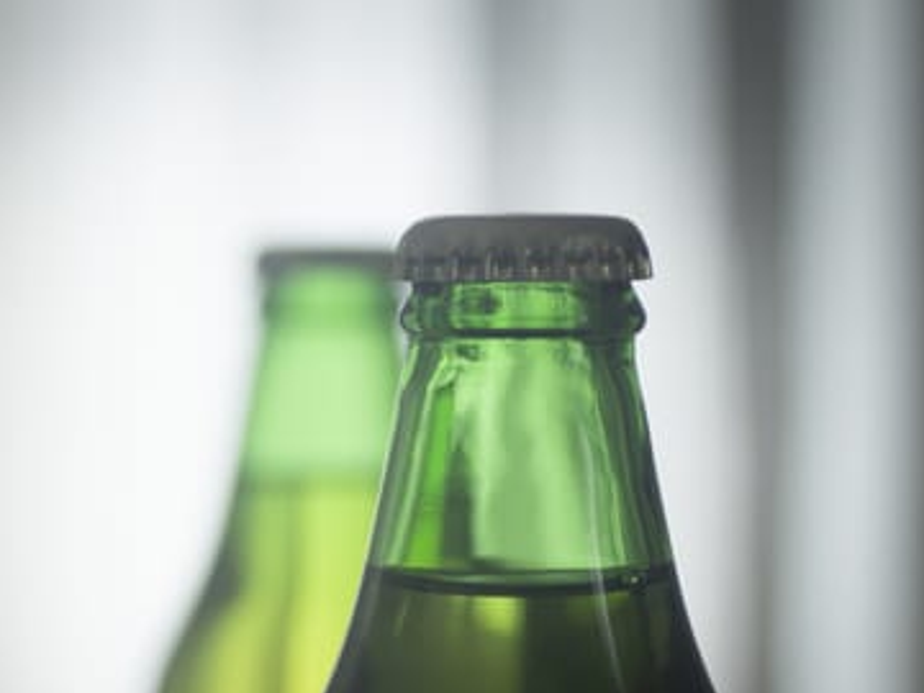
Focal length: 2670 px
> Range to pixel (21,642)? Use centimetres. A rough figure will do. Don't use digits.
forty-two centimetres
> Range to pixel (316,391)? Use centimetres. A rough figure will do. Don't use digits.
forty-one centimetres
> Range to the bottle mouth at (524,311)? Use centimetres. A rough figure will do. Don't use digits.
thirty-four centimetres
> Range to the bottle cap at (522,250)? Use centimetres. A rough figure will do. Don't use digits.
thirty-three centimetres
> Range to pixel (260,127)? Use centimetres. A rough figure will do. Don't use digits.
forty-two centimetres
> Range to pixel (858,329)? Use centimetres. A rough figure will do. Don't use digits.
forty-three centimetres
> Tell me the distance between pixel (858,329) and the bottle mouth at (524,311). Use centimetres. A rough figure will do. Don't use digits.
eleven centimetres
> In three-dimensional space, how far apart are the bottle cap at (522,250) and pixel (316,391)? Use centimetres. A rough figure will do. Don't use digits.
eight centimetres
